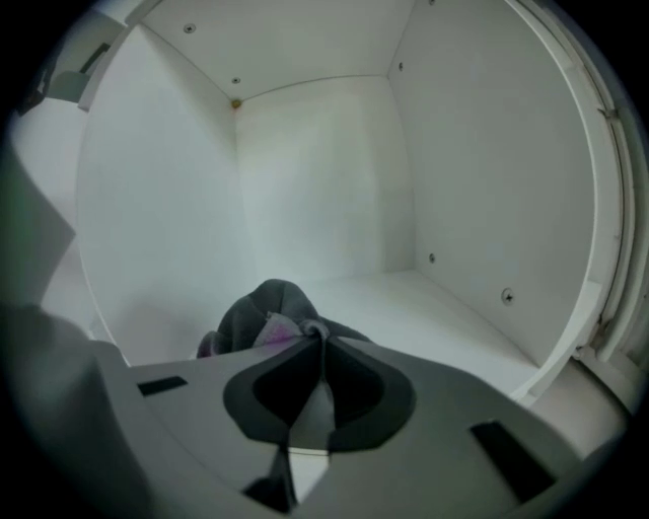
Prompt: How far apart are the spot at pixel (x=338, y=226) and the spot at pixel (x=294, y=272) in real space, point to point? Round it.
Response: Close to 5 inches.

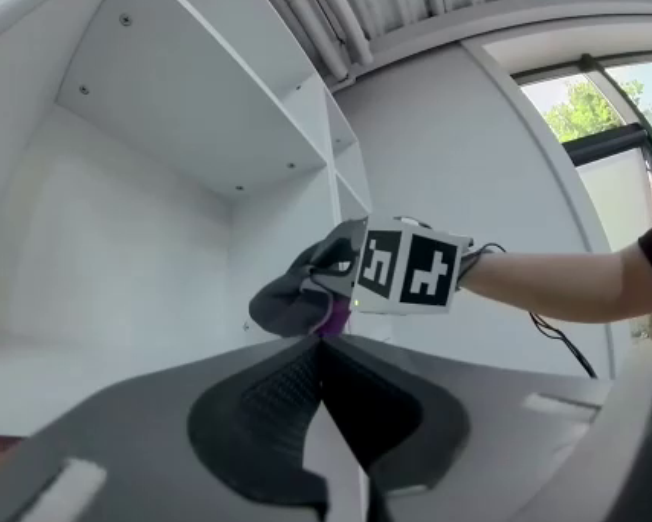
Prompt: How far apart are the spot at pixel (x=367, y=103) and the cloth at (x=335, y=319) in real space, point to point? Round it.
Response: Close to 54 inches.

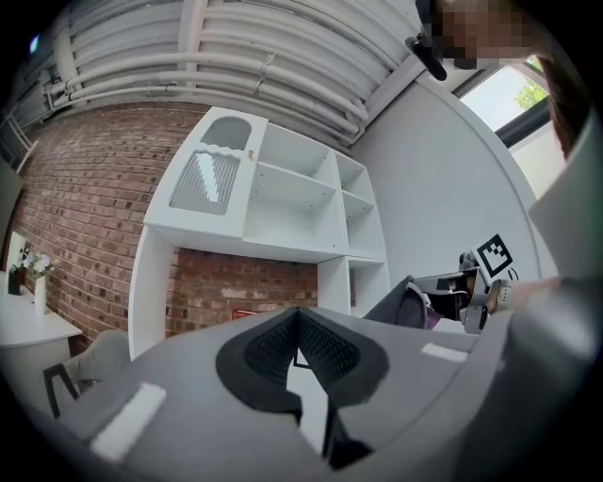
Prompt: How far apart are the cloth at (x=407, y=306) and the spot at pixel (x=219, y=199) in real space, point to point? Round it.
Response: Close to 21 inches.

